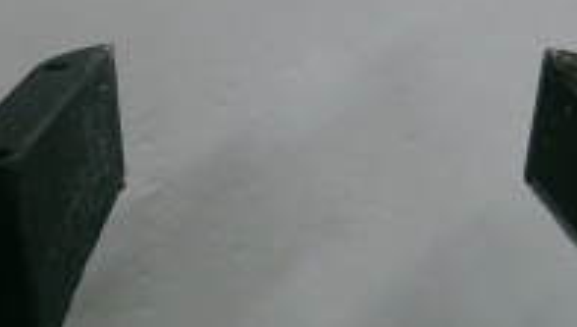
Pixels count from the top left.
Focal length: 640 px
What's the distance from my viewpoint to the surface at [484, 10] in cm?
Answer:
approximately 16 cm
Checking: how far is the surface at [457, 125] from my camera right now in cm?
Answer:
approximately 14 cm
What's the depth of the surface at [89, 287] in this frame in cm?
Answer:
approximately 12 cm
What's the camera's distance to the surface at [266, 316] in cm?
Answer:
approximately 12 cm
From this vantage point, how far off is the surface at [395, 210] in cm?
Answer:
approximately 14 cm
